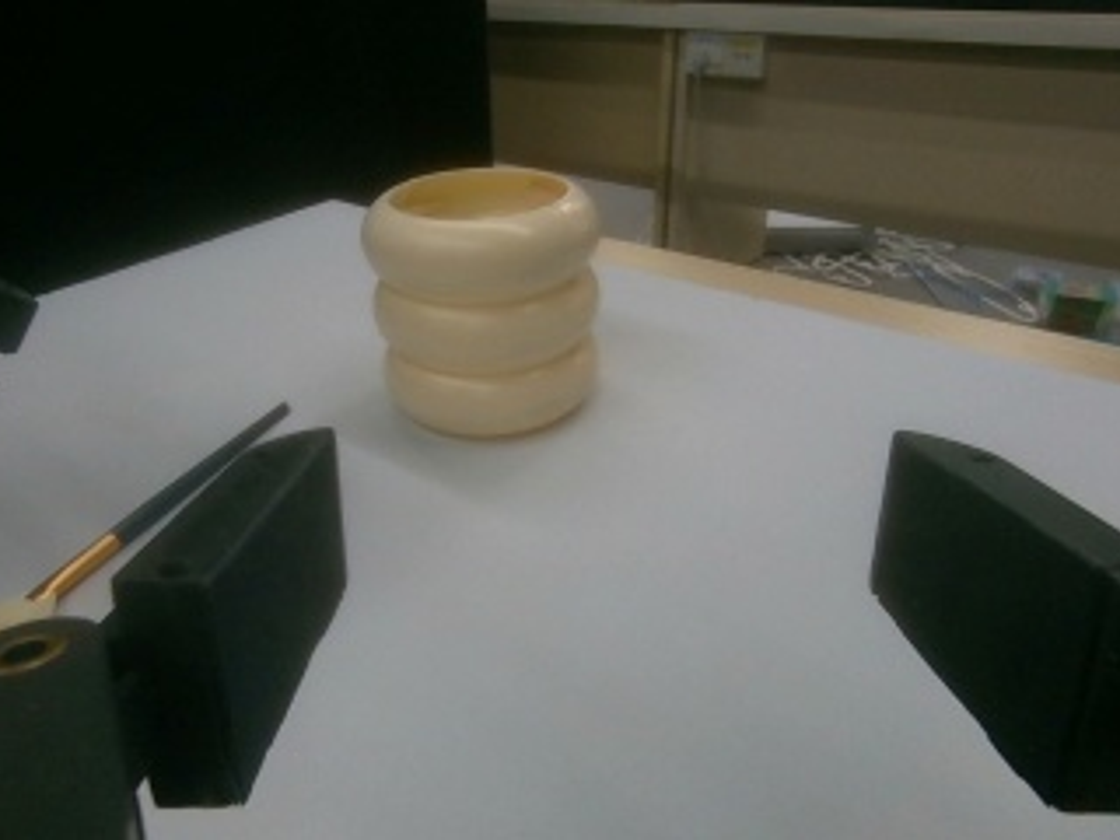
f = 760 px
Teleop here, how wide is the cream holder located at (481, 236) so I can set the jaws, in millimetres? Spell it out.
Ninety-five millimetres
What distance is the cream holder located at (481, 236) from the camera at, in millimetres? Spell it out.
Two hundred ninety-two millimetres
